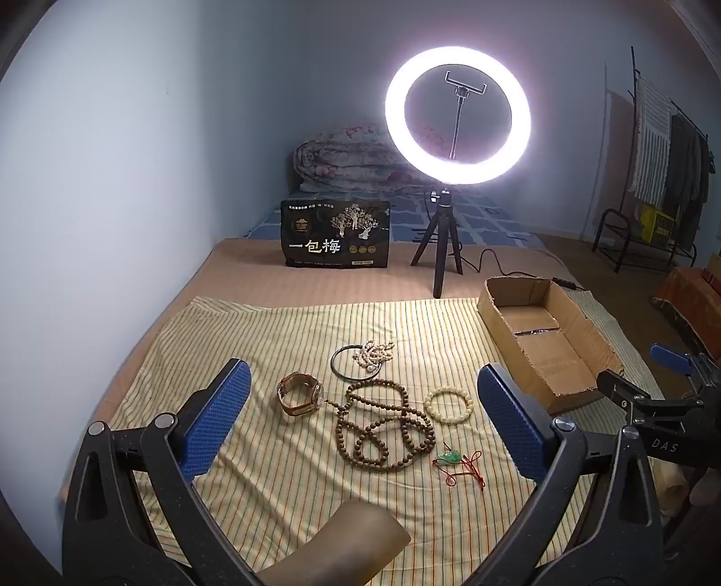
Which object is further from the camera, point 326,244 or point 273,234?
point 273,234

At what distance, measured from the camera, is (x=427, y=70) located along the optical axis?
345 mm

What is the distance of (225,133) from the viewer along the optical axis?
627 millimetres

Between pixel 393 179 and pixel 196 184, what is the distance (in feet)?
2.800

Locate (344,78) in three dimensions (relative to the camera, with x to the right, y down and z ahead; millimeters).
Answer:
(-94, -1148, 1228)

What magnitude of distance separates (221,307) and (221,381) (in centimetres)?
42.4

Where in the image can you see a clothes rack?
[667, 171]

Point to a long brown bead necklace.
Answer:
[384, 424]

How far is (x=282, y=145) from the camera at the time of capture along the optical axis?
3.485 ft

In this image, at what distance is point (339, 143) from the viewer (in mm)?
1079

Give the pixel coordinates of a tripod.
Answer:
(457, 117)

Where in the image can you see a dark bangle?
[351, 363]

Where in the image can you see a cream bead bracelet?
(449, 400)

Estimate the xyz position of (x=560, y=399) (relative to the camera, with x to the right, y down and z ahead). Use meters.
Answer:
(0.229, 0.130, 0.237)

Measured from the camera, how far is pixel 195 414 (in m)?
0.067

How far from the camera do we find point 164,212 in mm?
444

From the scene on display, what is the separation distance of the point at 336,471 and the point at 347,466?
0.040ft

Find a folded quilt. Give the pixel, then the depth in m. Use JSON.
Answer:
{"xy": [351, 158], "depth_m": 1.119}

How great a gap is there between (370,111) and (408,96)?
3.764 feet

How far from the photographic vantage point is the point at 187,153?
1.597 feet

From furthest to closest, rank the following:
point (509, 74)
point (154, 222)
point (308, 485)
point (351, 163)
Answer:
point (351, 163)
point (154, 222)
point (509, 74)
point (308, 485)

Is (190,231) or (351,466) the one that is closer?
(351,466)

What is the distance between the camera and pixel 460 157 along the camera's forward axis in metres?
0.418
